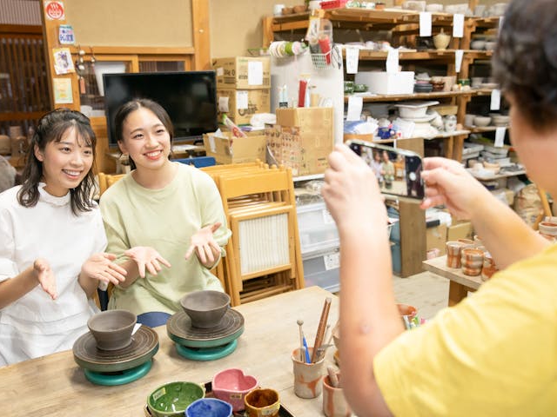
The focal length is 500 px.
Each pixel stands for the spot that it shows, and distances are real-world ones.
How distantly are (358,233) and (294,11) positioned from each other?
11.8 feet

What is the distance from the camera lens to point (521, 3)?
56cm

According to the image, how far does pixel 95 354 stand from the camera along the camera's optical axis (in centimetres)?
123

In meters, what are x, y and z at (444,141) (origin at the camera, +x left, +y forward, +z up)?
(-1.51, 4.57, 0.61)

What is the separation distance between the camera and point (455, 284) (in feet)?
7.07

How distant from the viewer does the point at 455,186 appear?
94 centimetres

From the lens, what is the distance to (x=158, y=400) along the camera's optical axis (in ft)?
3.63

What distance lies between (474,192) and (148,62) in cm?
337

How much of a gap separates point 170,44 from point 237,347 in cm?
305

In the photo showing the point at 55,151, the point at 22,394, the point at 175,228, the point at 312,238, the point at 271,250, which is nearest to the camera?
the point at 22,394

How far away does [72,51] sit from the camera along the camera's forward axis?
11.2 ft

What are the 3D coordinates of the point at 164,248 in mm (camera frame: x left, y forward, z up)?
(449, 1951, -159)

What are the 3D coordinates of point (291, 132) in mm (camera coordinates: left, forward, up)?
(-90, 3336, 509)

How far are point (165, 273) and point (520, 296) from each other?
1.56 meters

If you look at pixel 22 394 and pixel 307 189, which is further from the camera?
pixel 307 189

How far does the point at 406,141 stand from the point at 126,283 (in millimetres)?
2790

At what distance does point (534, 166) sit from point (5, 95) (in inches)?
281

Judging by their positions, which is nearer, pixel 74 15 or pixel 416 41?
pixel 74 15

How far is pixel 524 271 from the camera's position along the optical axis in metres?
0.57

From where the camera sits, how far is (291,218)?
248cm

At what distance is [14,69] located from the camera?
6.40 m

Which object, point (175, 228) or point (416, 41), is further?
point (416, 41)

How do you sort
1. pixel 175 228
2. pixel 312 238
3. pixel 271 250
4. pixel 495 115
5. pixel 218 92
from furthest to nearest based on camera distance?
pixel 495 115 > pixel 218 92 > pixel 312 238 > pixel 271 250 > pixel 175 228
